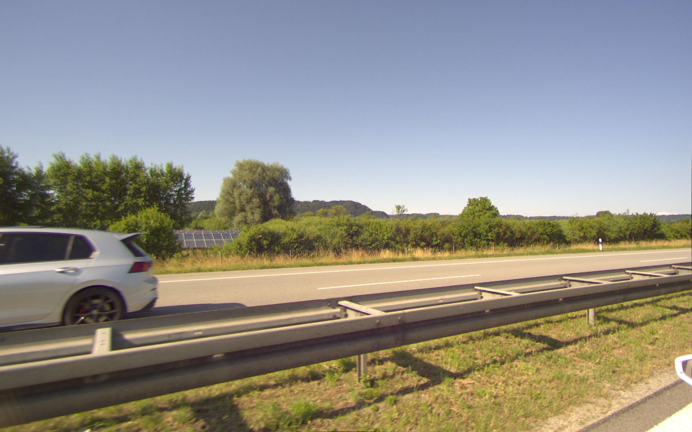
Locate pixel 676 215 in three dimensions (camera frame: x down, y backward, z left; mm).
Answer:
(-502, -69036, -63757)

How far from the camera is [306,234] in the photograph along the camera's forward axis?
27.0 meters

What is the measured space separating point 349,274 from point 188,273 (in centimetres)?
664

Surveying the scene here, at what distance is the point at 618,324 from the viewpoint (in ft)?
16.7

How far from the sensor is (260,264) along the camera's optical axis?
593cm

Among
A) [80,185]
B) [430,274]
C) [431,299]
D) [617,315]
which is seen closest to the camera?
[431,299]

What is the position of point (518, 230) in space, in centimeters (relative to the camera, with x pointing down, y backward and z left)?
(133, -4011, -1919)

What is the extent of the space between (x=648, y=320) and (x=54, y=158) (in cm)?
7609

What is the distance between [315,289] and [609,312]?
577cm

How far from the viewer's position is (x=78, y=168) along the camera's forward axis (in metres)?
60.4

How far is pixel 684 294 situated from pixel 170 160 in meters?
70.7

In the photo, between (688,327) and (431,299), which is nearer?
(431,299)

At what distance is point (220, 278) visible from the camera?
18.2 feet

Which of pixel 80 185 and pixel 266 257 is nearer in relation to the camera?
pixel 266 257

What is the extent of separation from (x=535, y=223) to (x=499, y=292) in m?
42.6

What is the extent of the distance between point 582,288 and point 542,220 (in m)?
42.3

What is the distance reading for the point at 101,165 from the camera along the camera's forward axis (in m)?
59.6

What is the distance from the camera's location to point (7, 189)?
59.2 m

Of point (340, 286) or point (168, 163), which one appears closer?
point (340, 286)

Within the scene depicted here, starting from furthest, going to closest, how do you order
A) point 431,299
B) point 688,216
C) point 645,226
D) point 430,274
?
point 688,216 → point 645,226 → point 430,274 → point 431,299

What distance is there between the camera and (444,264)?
14994 mm

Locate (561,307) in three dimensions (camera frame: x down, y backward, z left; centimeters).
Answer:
(102, -425, -255)

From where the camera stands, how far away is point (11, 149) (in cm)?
5912
